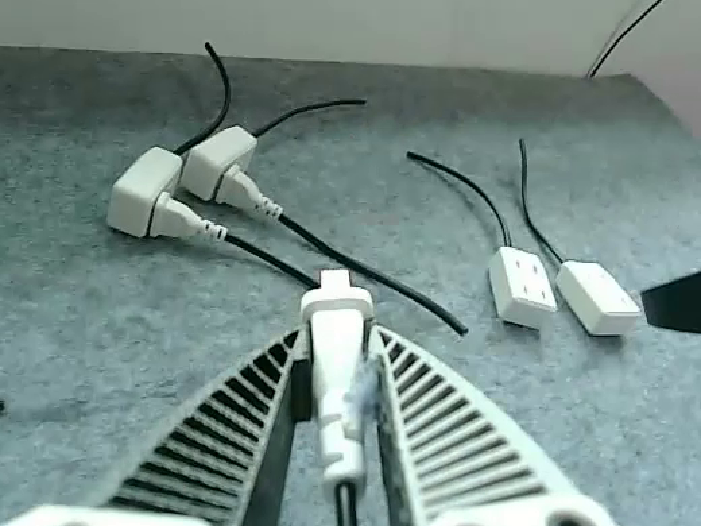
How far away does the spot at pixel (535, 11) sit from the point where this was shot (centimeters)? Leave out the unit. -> 59
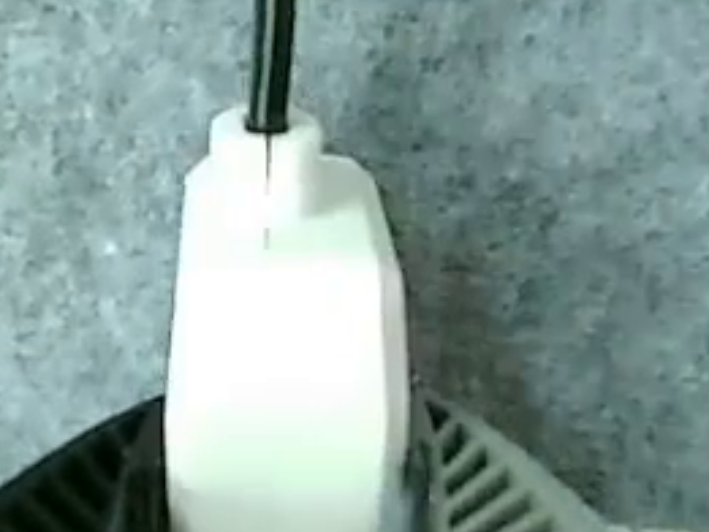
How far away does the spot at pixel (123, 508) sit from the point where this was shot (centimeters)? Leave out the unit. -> 11
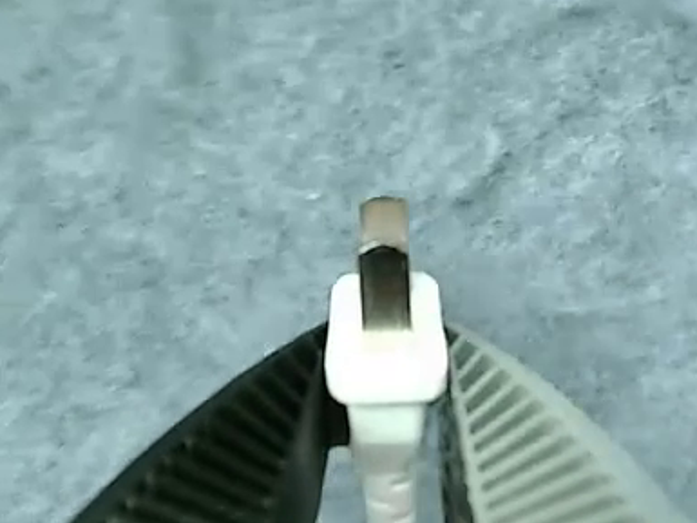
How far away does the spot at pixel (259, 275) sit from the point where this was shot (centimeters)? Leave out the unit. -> 14
